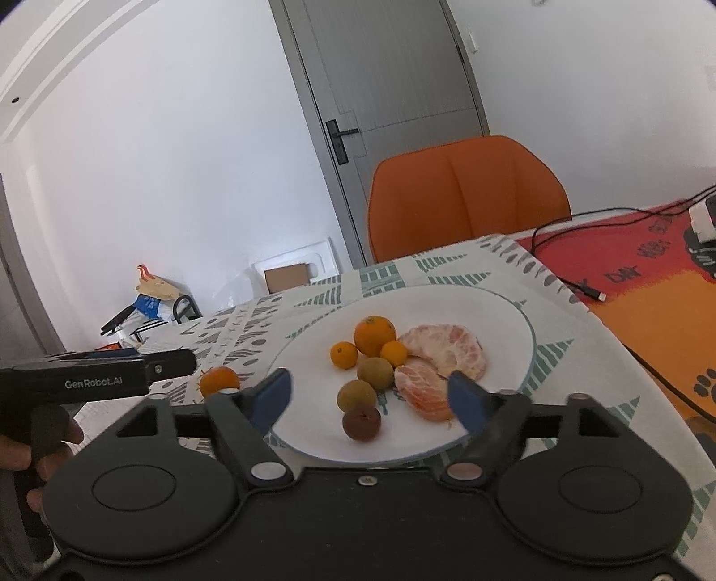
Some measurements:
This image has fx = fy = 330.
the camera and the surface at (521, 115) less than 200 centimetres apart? yep
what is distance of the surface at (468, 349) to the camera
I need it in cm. The camera is 23.8 centimetres from the surface at (468, 349).
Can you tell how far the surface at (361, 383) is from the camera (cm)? Looks like 23.5 centimetres.
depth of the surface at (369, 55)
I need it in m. It's roughly 1.348 metres from the lens.
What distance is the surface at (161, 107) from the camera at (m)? It's about 1.389 metres away.
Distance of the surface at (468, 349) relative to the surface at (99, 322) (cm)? About 266.7 centimetres.
